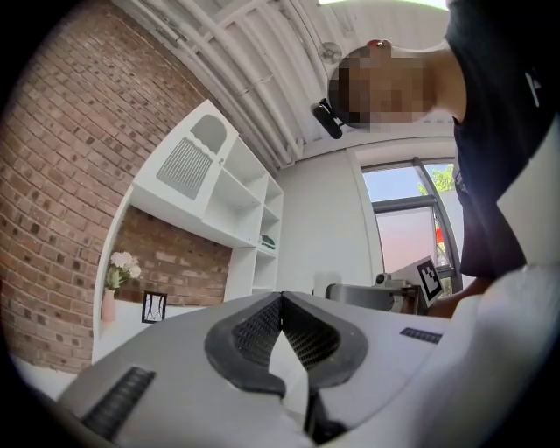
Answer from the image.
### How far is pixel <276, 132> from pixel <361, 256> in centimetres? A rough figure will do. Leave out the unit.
172

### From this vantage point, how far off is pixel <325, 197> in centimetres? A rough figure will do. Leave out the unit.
150

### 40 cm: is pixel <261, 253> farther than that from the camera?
Yes.

